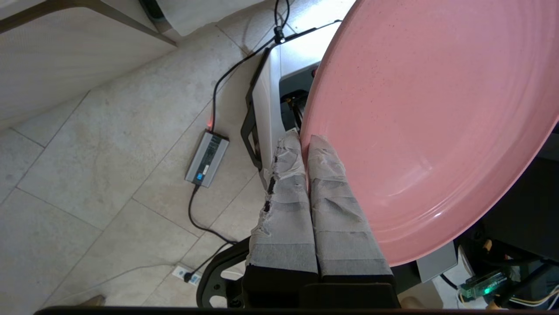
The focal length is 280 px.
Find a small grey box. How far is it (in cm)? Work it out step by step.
Location: (201, 173)
Opposite edges: (196, 184), (217, 135)
Apparent span = √((217 − 196)² + (184 − 135)²) = 53 px
Real span ≈ 21.3 cm
Distance from the camera = focal length × real span ÷ apparent span = 280 × 21.3 ÷ 53 = 112.5 cm
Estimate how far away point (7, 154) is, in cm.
96.3
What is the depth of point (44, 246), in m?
1.091
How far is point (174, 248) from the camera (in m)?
1.230
